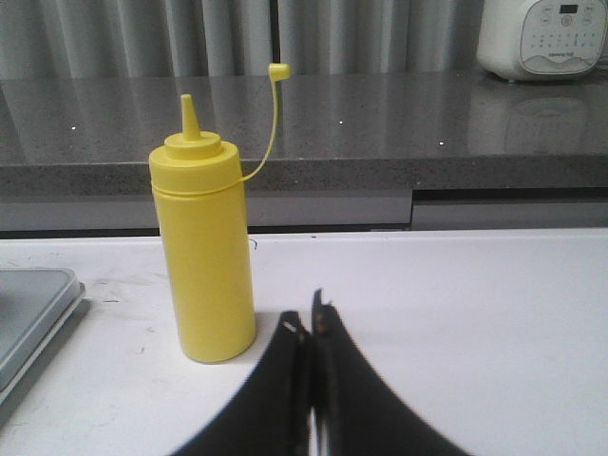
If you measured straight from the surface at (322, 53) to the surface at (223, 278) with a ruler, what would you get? Roughly 860 mm.
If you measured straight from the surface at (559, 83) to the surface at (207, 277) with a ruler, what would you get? Roughly 820 mm.
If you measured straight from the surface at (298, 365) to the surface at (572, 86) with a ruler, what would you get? Roughly 925 mm.
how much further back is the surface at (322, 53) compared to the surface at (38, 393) Roughly 736 mm.
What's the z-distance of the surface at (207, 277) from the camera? Roughly 330 mm.
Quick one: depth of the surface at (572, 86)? Roughly 834 mm.
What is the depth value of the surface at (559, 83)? Roughly 872 mm.
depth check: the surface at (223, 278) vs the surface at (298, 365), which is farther The surface at (223, 278).
